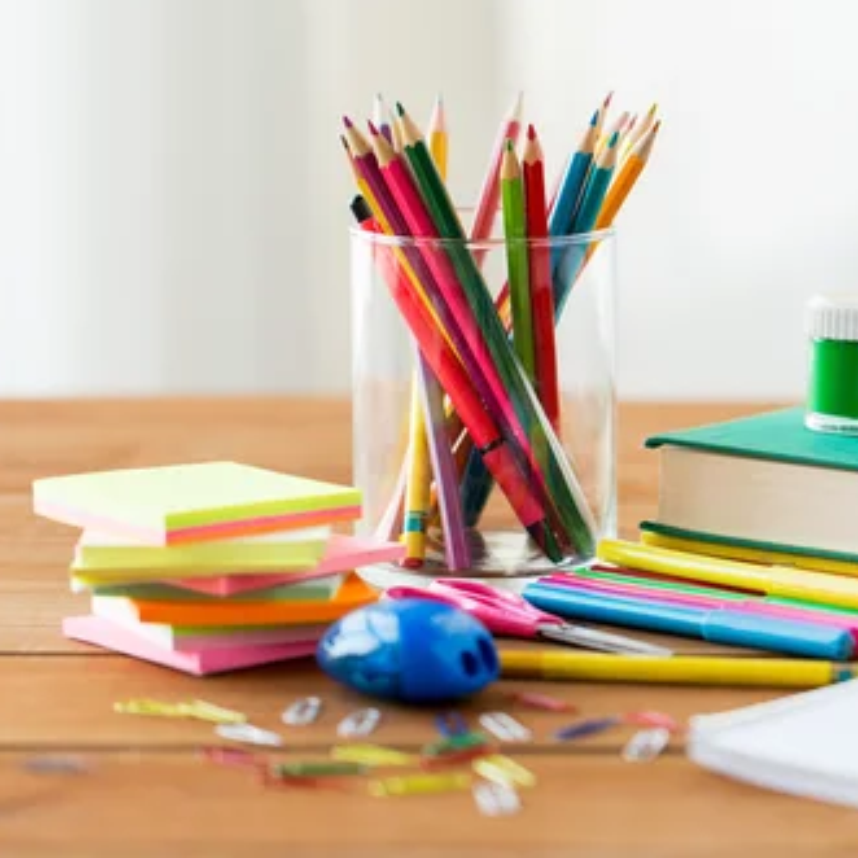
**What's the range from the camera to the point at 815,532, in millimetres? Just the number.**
1159

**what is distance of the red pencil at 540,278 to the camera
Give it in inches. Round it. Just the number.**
46

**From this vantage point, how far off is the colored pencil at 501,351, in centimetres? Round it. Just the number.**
115

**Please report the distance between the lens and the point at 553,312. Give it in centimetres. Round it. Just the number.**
117

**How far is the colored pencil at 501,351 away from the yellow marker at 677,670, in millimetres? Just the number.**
153

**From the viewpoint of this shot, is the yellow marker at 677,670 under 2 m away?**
Yep

